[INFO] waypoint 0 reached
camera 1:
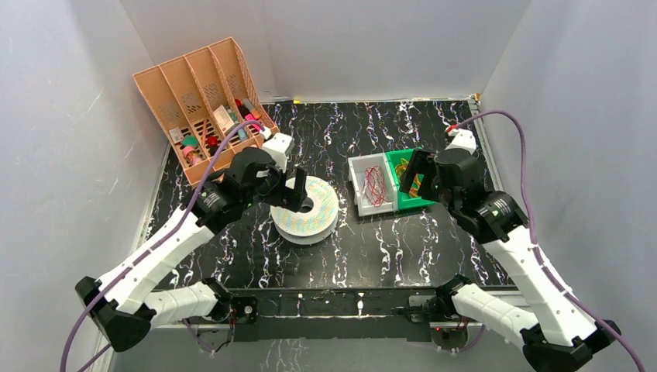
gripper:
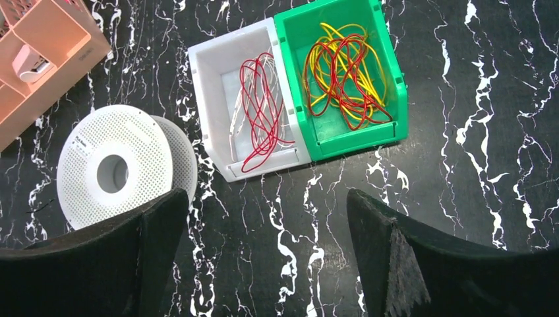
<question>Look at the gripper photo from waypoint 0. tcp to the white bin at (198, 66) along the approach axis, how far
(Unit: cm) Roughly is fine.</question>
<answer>25 cm</answer>
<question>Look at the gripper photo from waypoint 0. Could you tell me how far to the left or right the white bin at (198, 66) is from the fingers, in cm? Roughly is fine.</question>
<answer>10 cm left</answer>
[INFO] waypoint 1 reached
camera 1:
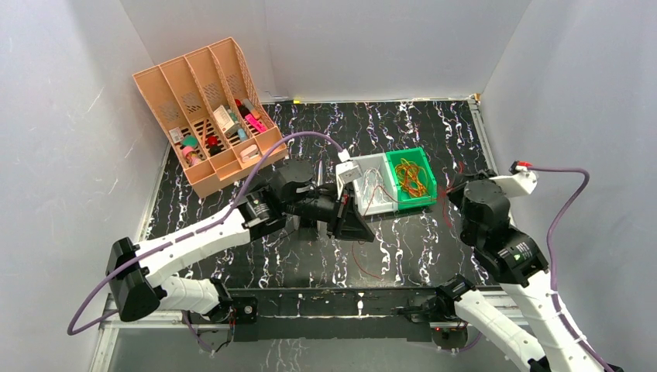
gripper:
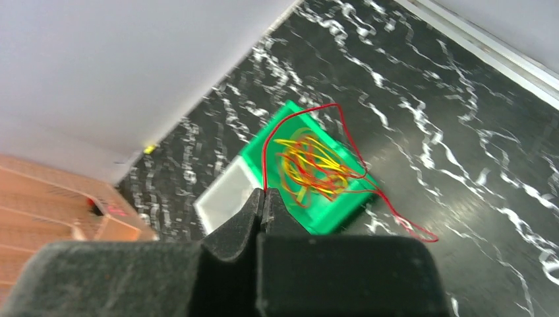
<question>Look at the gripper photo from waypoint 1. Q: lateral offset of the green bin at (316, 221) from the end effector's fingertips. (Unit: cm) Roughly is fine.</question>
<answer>6 cm right</answer>
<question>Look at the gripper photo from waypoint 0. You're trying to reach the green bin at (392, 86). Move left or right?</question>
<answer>right</answer>
